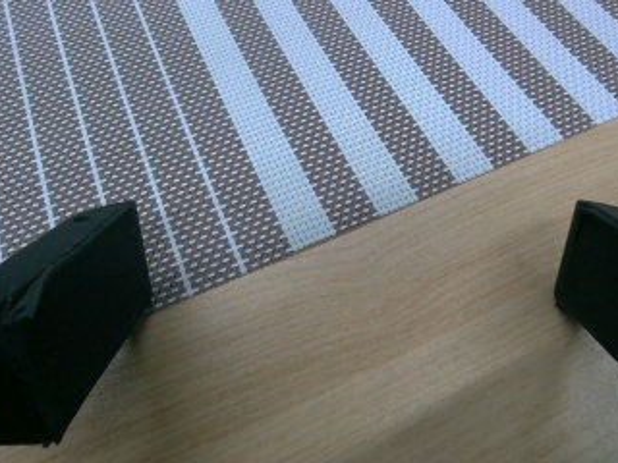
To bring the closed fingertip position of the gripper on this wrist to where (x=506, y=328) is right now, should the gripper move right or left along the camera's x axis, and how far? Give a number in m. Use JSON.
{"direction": "right", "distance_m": 0.027}

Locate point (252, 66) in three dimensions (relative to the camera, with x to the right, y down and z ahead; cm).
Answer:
(-1.6, -4.8, 12.2)

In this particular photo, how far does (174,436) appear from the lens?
3.23 inches

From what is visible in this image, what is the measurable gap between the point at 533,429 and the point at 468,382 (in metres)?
0.015

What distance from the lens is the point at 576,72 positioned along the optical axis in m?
0.119

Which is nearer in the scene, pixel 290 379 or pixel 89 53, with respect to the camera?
pixel 290 379

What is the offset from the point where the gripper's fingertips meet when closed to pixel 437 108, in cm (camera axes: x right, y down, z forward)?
(2.0, -4.0, 0.2)

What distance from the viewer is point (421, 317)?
9.0 cm

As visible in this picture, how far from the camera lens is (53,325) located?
0.060m

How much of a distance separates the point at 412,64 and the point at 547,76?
0.039 meters

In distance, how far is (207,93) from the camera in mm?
118

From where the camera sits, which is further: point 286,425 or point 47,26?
point 47,26

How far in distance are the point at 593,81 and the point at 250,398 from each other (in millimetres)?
126

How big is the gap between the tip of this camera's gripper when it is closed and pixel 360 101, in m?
0.043

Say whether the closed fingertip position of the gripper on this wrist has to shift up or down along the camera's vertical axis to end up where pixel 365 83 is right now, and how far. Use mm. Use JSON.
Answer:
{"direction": "up", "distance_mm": 48}

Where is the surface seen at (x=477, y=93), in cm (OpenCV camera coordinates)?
(4.8, -3.9, 11.6)

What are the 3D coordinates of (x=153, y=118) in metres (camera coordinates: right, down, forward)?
(-0.042, -0.031, 0.115)

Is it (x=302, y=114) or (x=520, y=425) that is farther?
(x=302, y=114)

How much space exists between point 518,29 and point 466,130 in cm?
4.5

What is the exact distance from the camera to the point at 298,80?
120 mm

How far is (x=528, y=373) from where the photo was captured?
0.084 meters

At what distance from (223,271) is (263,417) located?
3.2 centimetres

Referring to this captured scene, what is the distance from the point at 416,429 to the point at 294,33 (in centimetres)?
11.3

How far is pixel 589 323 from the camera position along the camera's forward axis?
74 millimetres

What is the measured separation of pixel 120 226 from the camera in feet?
0.249
